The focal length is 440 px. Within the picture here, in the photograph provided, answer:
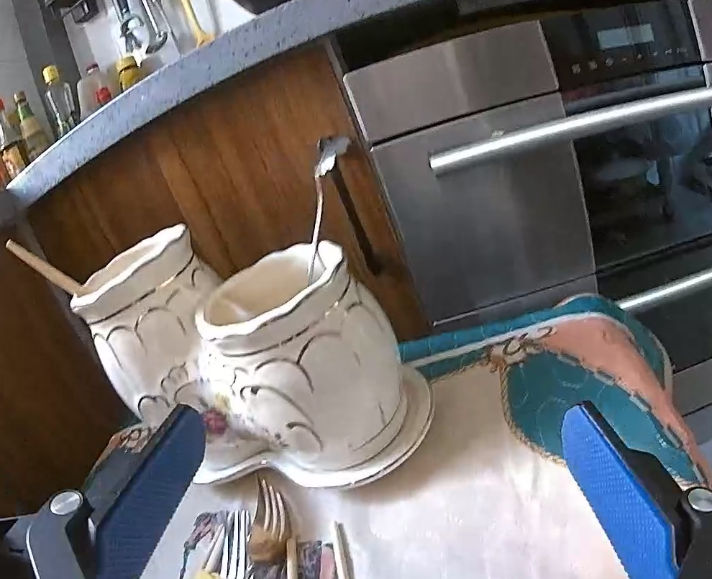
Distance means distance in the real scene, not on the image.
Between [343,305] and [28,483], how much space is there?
490 mm

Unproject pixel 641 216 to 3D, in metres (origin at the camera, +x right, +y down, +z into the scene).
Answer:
(0.322, -0.083, 0.422)

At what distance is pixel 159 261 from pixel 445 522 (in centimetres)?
19.2

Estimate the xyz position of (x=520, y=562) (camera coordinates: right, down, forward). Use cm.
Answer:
(6.8, 11.6, 15.3)

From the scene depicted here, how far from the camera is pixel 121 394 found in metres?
0.227

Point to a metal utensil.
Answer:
(321, 204)

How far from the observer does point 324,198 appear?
451mm

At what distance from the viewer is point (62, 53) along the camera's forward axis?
33.36 inches

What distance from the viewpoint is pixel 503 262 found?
1.530 feet

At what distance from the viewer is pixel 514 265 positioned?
467 mm

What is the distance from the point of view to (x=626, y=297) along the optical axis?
0.431 m

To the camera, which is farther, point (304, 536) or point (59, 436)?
point (59, 436)

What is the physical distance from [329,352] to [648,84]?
1.410 ft

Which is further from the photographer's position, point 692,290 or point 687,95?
point 692,290

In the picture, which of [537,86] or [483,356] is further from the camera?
[537,86]

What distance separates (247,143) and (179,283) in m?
0.257

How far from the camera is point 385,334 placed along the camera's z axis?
217 millimetres

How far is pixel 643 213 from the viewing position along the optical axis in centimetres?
42.0

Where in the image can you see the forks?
(234, 572)
